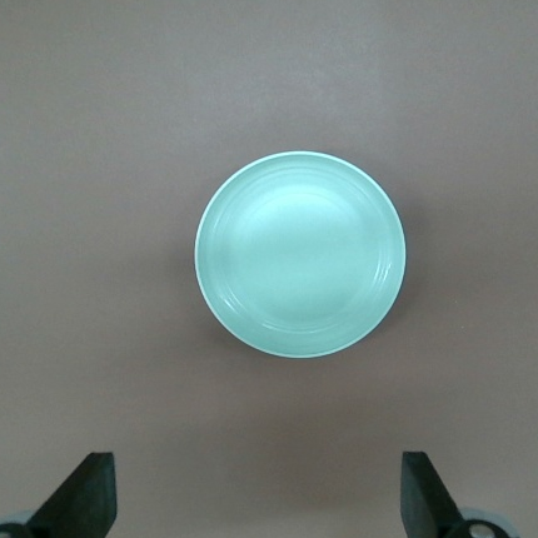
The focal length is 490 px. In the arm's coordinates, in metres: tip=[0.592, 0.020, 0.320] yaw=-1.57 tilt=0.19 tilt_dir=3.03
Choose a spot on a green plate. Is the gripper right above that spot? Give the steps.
Green plate: at (302, 245)
Spot straight below the gripper: (285, 252)
Offset right in the picture ≈ 0.016 m
Offset up in the picture ≈ 0.006 m
Picture right, in the arm's axes = (cos(yaw), sin(yaw)) = (cos(-1.57), sin(-1.57)) = (0.001, -1.000)
Picture up, in the arm's axes = (-sin(yaw), cos(yaw)) = (1.000, 0.001)
Move = offset right · picture right + offset up · picture up = 0.016 · (0.001, -1.000) + 0.006 · (1.000, 0.001) = (0.006, -0.016) m
Goal = tip + move = (0.592, 0.020) + (0.006, -0.016) = (0.598, 0.004) m
Length of the move = √(0.006² + (-0.016)²) = 0.017 m
Lined up (within 0.02 m)? 0.017 < 0.02, so yes
